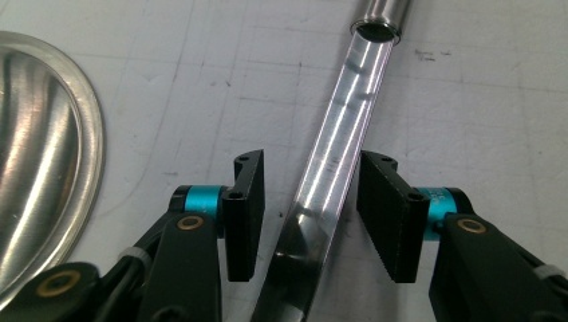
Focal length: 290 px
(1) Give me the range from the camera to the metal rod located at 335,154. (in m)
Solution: 0.108 meters
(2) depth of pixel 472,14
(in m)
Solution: 0.137 meters
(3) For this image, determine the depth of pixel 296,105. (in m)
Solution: 0.126 meters
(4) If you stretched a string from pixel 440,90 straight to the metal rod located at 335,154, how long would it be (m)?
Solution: 0.059 meters
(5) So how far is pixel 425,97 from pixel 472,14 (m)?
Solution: 0.053 meters
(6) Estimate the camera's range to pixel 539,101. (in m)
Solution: 0.122 meters
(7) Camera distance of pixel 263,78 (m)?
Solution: 0.131 meters
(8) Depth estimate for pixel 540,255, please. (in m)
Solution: 0.104 meters
